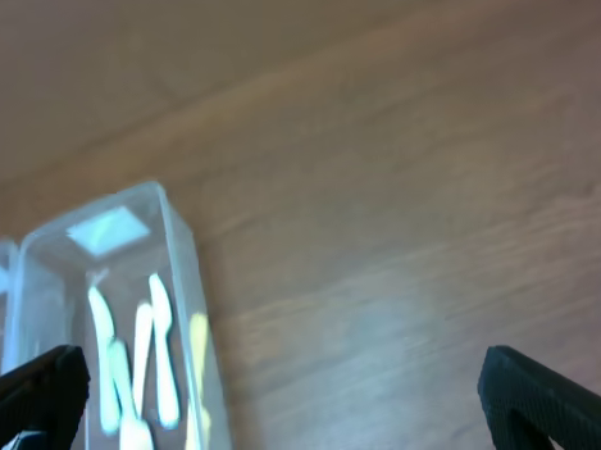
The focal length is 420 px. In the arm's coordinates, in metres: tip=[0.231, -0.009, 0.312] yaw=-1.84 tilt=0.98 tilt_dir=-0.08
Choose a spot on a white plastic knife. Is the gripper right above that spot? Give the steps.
White plastic knife: at (162, 313)
Going straight down, the gripper lands at: (375, 437)
Offset right in the picture ≈ -0.229 m
Offset up in the picture ≈ 0.128 m
Picture right, in the arm's axes = (cos(yaw), sin(yaw)) = (cos(-1.84), sin(-1.84)) = (-0.266, -0.964)
Picture up, in the arm's axes = (-sin(yaw), cos(yaw)) = (0.964, -0.266)
Move = offset right * picture right + offset up * picture up = -0.229 * (-0.266, -0.964) + 0.128 * (0.964, -0.266) = (0.184, 0.187) m
Goal = tip + move = (0.231, -0.009) + (0.184, 0.187) = (0.415, 0.178) m
Length of the move = sqrt(0.184^2 + 0.187^2) = 0.262 m
Lined up (within 0.02 m)? 0.262 >= 0.02, so no
